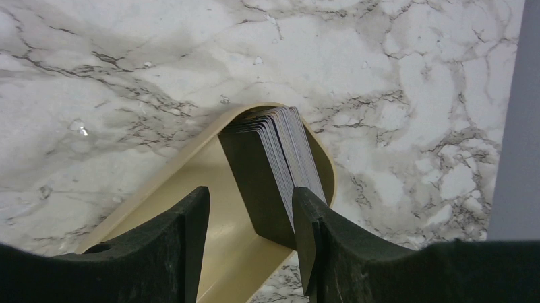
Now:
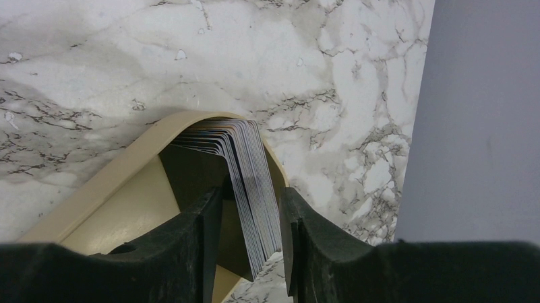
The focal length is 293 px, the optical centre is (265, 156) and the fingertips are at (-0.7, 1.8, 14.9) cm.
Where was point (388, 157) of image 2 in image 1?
[470, 163]
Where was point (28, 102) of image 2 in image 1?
[153, 95]
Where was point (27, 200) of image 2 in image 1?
[147, 165]
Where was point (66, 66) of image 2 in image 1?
[177, 70]
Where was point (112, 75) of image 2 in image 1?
[207, 76]
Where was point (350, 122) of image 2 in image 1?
[421, 123]
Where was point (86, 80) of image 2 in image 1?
[189, 80]
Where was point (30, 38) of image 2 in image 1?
[158, 52]
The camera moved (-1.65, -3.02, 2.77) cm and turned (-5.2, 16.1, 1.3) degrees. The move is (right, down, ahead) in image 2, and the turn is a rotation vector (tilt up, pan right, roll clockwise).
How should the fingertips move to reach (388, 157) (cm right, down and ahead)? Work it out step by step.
Match in image 1: (470, 163)
Lens distortion: small, but the shift is too small to rely on once the turn is undone
Estimated depth: about 35.9 cm
Right of the camera = (x - centre x) * depth / focal length = (388 - 265) * 35.9 / 293 = 15.1 cm
Down from the camera = (y - centre y) * depth / focal length = (157 - 156) * 35.9 / 293 = 0.1 cm
From the fingertips = (right, down, depth) - fingertips = (15.1, 0.1, 35.9) - (-0.7, 1.8, 14.9) = (15.8, -1.7, 21.0) cm
Would closing now pinch that exact spot? no
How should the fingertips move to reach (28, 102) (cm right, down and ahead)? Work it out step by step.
Match in image 1: (153, 95)
Lens distortion: small
Without the rotation = (153, 95) rotated by (5.2, -16.1, -1.3) degrees = (37, 57)
Shift in y = 57 - 102 = -45 px
Pixels from centre = 57 - 156 = -99 px
Depth = (focal length * move down - pixels from centre * move ahead) / shift = (293 * (-3.02) - (-99) * 2.77) / (-45) = (-884.86 - (-274.23)) / (-45) = -610.63 / (-45) = 13.6 cm
Right of the camera = (x - centre x) * depth / focal length = (28 - 265) * 13.6 / 293 = -11.0 cm
Down from the camera = (y - centre y) * depth / focal length = (102 - 156) * 13.6 / 293 = -2.5 cm
From the fingertips = (right, down, depth) - fingertips = (-11.0, -2.5, 13.6) - (-0.7, 1.8, 14.9) = (-10.3, -4.3, -1.3) cm
Would closing now pinch that exact spot? no
